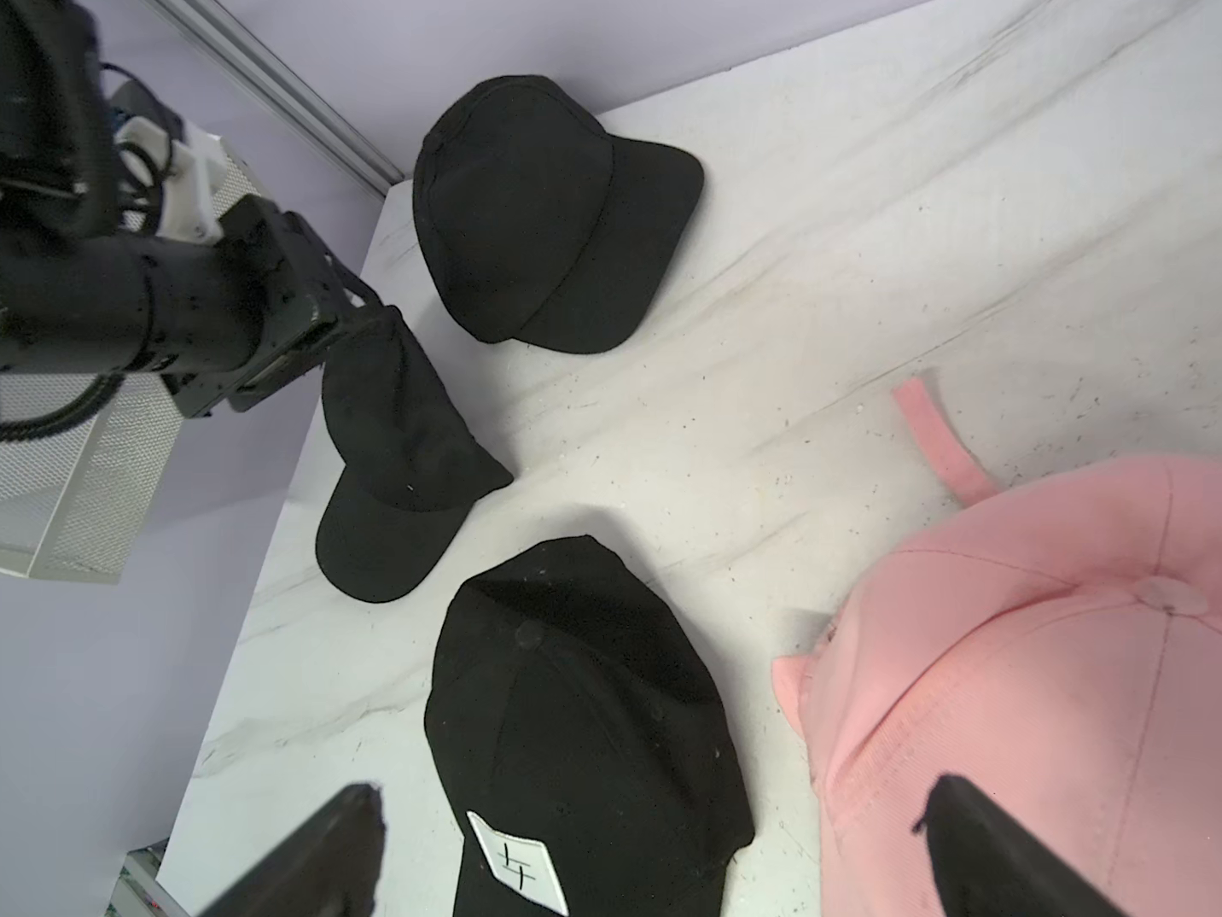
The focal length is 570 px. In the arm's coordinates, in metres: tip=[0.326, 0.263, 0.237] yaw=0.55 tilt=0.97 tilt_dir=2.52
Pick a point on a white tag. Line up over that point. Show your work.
White tag: pixel (517, 860)
Going straight down, the gripper lands at: (826, 782)
Offset right in the image ≈ -0.167 m
Offset up in the image ≈ -0.039 m
Image right, in the arm's axes = (cos(yaw), sin(yaw)) = (cos(0.55), sin(0.55)) = (0.853, 0.523)
Image up, in the arm's axes = (-sin(yaw), cos(yaw)) = (-0.523, 0.853)
Move = offset right * image right + offset up * image up = -0.167 * (0.853, 0.523) + (-0.039) * (-0.523, 0.853) = (-0.122, -0.121) m
New position = tip + move = (0.326, 0.263) + (-0.122, -0.121) = (0.204, 0.142) m
Length of the move = sqrt((-0.122)^2 + (-0.121)^2) = 0.172 m
Lined up to begin with (within 0.02 m)? 0.172 >= 0.02, so no
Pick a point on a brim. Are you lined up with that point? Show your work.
Brim: pixel (597, 305)
Going straight down, the gripper lands at: (826, 782)
Offset right in the image ≈ -0.155 m
Offset up in the image ≈ 0.298 m
Image right, in the arm's axes = (cos(yaw), sin(yaw)) = (cos(0.55), sin(0.55)) = (0.853, 0.523)
Image up, in the arm's axes = (-sin(yaw), cos(yaw)) = (-0.523, 0.853)
Move = offset right * image right + offset up * image up = -0.155 * (0.853, 0.523) + 0.298 * (-0.523, 0.853) = (-0.288, 0.173) m
New position = tip + move = (0.326, 0.263) + (-0.288, 0.173) = (0.038, 0.436) m
Length of the move = sqrt((-0.288)^2 + 0.173^2) = 0.336 m
Lined up (within 0.02 m)? 0.336 >= 0.02, so no
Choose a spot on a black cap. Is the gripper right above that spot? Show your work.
Black cap: pixel (551, 208)
Going straight down, the gripper lands at: (826, 782)
Offset right in the image ≈ -0.168 m
Offset up in the image ≈ 0.353 m
Image right, in the arm's axes = (cos(yaw), sin(yaw)) = (cos(0.55), sin(0.55)) = (0.853, 0.523)
Image up, in the arm's axes = (-sin(yaw), cos(yaw)) = (-0.523, 0.853)
Move = offset right * image right + offset up * image up = -0.168 * (0.853, 0.523) + 0.353 * (-0.523, 0.853) = (-0.328, 0.213) m
New position = tip + move = (0.326, 0.263) + (-0.328, 0.213) = (-0.002, 0.476) m
Length of the move = sqrt((-0.328)^2 + 0.213^2) = 0.391 m
Lined up (within 0.02 m)? 0.391 >= 0.02, so no
